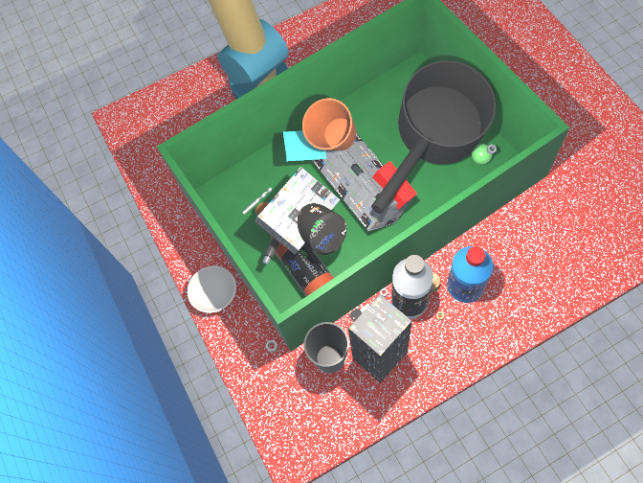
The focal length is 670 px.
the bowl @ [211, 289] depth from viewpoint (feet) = 4.1
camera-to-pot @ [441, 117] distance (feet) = 4.3
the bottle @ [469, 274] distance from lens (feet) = 3.6
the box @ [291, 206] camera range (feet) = 3.8
